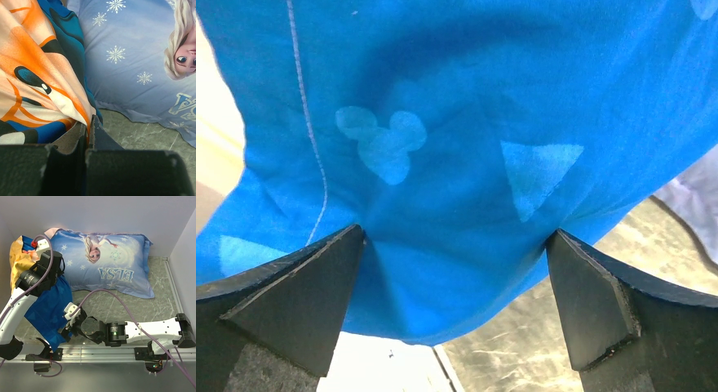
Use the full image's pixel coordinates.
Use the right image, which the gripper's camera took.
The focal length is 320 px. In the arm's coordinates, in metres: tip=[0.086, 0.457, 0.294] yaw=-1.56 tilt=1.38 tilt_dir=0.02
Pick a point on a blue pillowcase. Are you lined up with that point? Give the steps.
Blue pillowcase: at (441, 122)
Spot straight below the gripper: (451, 234)
Offset right in the picture ≈ -0.002 m
Offset up in the picture ≈ 0.023 m
Picture right, in the arm's axes = (cos(yaw), sin(yaw)) = (cos(-1.56), sin(-1.56)) = (0.011, -1.000)
Picture up, in the arm's axes = (-sin(yaw), cos(yaw)) = (1.000, 0.011)
Move = offset right · picture right + offset up · picture up = -0.002 · (0.011, -1.000) + 0.023 · (1.000, 0.011) = (0.023, 0.002) m
Goal = tip + move = (0.086, 0.457) + (0.023, 0.002) = (0.109, 0.459) m
Length of the move = √(0.023² + 0.002²) = 0.023 m
Lined up (within 0.02 m)? 0.023 ≥ 0.02, so no
